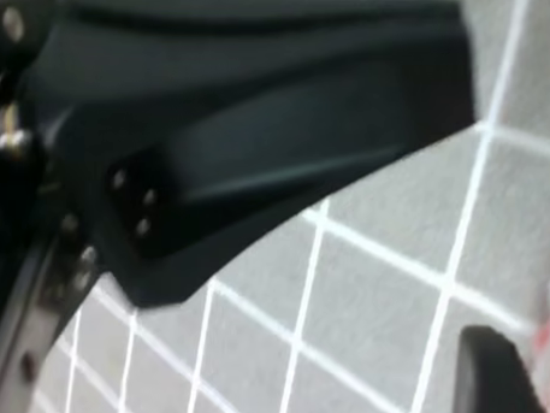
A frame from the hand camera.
Q1. is the surface at (490, 13) closer than 400 mm to the camera
(Y/N)
A1. Y

Q2. Tell me how far into the scene the surface at (311, 225) sits, measured from the camera. Report lengths in mm. A rough figure will do.
A2. 214 mm

Q3. Distance of the surface at (472, 273) from the lens? Report lengths in mm. A rough figure will do.
A3. 172 mm

Q4. What distance separates the surface at (482, 70) from the surface at (490, 13)? Report lengths in mm. A rough figure will do.
A4. 12 mm

Q5. Depth of the surface at (74, 364) minus depth of the surface at (482, 70)? Report lengths in mm. A rough figure will do.
A5. 183 mm

Q6. How far from the camera would you say the surface at (495, 224) is? Report lengths in mm. A rough figure will do.
A6. 166 mm

Q7. How far from the camera would you say the surface at (258, 258) is? Report lengths in mm. A rough figure will do.
A7. 235 mm

